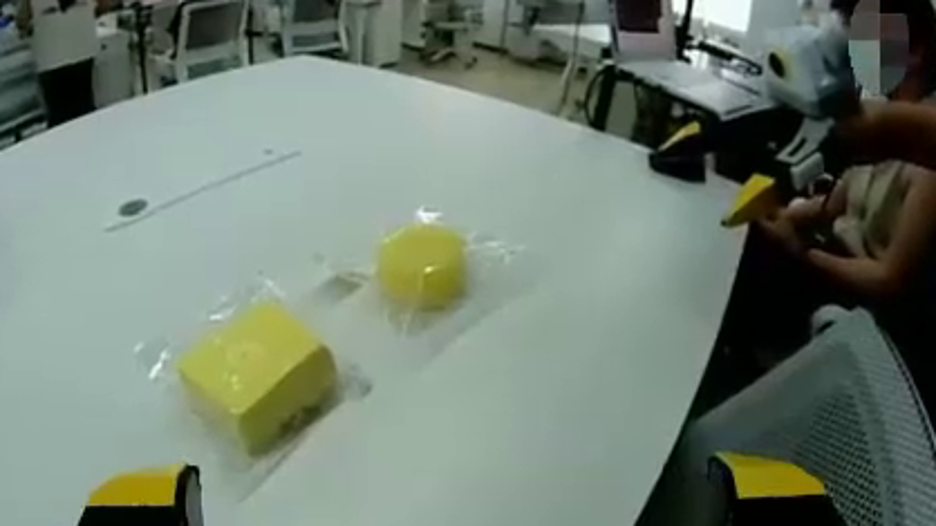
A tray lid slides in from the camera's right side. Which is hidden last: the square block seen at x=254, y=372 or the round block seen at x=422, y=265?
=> the square block
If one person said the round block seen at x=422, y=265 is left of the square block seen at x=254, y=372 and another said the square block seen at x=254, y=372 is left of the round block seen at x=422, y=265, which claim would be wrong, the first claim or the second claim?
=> the first claim
